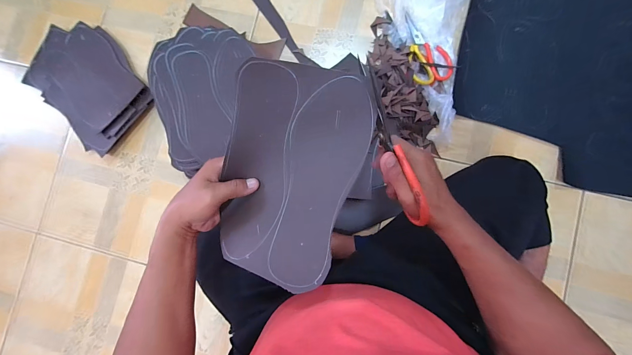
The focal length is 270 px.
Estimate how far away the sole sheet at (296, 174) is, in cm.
32.8
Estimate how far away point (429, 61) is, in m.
0.605
